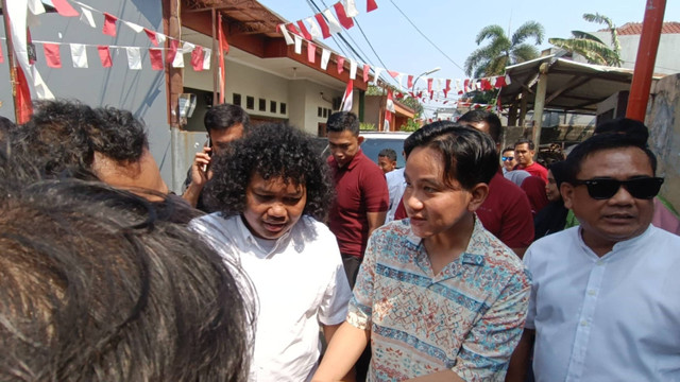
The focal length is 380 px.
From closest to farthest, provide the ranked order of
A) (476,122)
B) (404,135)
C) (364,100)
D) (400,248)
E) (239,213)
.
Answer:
(400,248), (239,213), (476,122), (404,135), (364,100)

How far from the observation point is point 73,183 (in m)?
0.57

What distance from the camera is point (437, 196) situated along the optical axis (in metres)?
1.16

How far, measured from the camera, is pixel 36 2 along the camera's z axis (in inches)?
130

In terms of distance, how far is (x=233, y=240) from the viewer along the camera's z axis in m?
1.41

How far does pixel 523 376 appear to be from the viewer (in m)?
1.46

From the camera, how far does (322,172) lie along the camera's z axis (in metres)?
1.63

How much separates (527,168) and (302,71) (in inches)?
320

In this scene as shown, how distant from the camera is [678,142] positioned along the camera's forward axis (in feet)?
9.09

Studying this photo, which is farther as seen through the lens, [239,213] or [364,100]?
[364,100]

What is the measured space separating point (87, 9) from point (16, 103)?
6.97ft

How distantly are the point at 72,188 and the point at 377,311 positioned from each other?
0.96 m

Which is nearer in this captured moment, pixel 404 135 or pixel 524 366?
pixel 524 366

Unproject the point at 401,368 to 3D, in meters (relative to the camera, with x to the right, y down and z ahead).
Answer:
(0.20, 0.57, 1.22)

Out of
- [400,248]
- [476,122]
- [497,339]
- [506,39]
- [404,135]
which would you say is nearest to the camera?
[497,339]

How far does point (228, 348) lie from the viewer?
536 millimetres

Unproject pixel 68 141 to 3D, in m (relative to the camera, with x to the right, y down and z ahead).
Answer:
(-0.88, -0.16, 1.24)

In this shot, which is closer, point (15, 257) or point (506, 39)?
point (15, 257)

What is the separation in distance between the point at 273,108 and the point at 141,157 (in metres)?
10.8

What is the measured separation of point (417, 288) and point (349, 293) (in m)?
0.39

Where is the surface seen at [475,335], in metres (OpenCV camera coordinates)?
(0.39, 0.42, 1.09)

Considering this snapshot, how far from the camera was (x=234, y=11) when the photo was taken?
723cm

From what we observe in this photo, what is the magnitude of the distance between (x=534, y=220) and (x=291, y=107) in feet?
35.1
